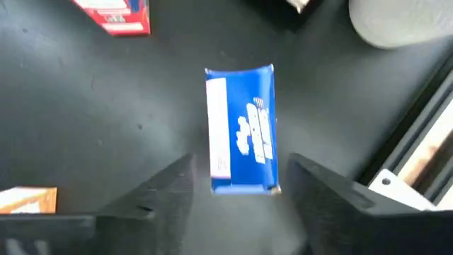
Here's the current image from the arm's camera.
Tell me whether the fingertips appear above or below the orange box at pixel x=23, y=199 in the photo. above
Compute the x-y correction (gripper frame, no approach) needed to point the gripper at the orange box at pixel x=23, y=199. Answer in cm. left: 19.6 cm; down: 8.0 cm
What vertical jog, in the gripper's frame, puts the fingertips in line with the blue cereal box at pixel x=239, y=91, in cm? up: 2.9 cm
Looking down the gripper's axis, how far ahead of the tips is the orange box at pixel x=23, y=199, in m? 0.076 m
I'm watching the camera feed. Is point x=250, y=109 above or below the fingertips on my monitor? above
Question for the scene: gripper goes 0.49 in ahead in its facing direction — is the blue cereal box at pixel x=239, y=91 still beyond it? yes
